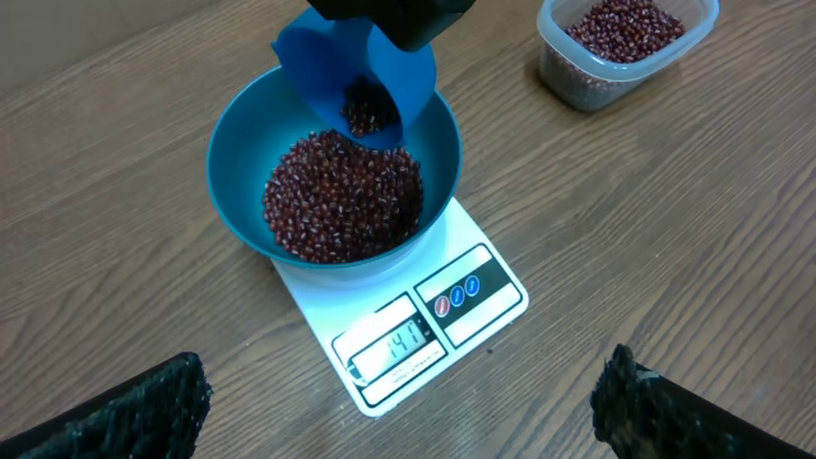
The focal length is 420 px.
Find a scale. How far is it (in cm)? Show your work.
Location: (400, 318)
Endpoints: (320, 343), (488, 241)
Size in pixels = sqrt((488 - 320)^2 + (343 - 241)^2) = 197 px
Actual size: about 15.1 cm
Depth = focal length * actual size / size in pixels = 420 * 15.1 / 197 = 32.2 cm
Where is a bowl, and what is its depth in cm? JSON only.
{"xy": [268, 119], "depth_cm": 31.5}
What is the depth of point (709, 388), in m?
0.309
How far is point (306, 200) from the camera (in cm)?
30.5
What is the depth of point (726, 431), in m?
0.062
